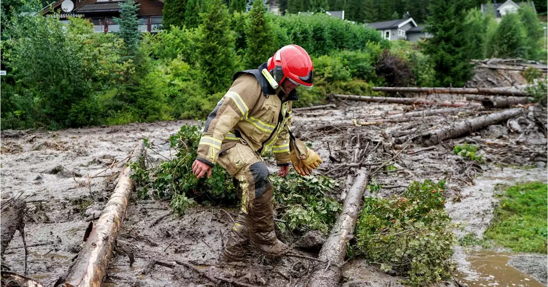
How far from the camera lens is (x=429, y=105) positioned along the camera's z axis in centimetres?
1706

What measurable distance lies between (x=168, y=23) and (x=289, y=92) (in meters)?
23.8

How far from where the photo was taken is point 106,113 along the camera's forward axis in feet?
44.5

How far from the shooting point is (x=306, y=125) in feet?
40.6

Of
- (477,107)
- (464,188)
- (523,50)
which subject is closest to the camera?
(464,188)

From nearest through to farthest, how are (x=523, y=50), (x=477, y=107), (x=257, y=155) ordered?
(x=257, y=155) < (x=477, y=107) < (x=523, y=50)

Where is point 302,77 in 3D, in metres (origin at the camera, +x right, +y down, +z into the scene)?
(0.25, -0.57, 3.95)

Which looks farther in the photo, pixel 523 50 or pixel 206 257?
pixel 523 50

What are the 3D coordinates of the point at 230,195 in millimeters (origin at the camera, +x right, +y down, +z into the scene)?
(-545, 649, 5727)

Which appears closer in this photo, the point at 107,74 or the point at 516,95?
the point at 107,74

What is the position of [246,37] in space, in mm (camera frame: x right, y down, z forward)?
(-1101, -4265, 18672)

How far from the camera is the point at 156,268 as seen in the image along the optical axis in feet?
13.4

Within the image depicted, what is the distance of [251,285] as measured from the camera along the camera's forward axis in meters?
3.86

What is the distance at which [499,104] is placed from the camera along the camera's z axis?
15.4 m

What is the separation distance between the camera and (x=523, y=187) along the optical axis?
7.20 metres

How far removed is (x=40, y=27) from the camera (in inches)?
455

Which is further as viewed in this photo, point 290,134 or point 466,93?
point 466,93

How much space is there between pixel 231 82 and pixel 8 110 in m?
7.02

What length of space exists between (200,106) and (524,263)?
11.8 m

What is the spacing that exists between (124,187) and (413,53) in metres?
24.9

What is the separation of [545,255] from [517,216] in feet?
4.03

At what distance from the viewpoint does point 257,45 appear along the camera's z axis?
59.6ft

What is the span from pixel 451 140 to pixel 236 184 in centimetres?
820
